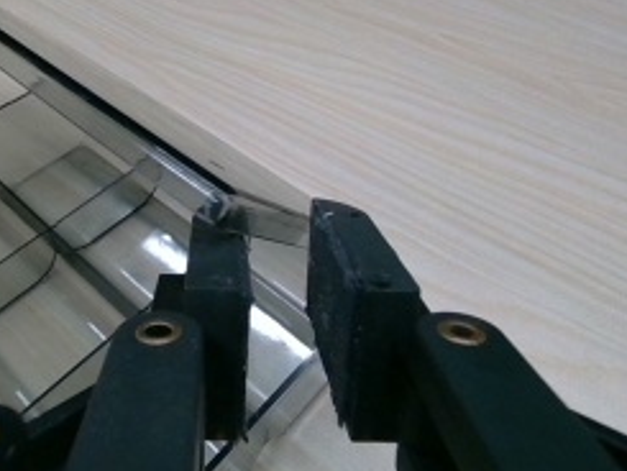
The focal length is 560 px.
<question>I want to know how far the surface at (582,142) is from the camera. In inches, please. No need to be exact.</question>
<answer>12 inches</answer>
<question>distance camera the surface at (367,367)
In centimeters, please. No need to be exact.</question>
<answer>8 centimeters</answer>
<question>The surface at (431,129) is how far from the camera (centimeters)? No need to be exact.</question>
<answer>31 centimeters</answer>
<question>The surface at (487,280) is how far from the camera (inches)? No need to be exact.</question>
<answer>10 inches</answer>
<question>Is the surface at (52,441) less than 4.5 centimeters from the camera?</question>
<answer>No</answer>
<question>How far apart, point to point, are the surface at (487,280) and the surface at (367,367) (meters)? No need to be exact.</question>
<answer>0.19 meters</answer>
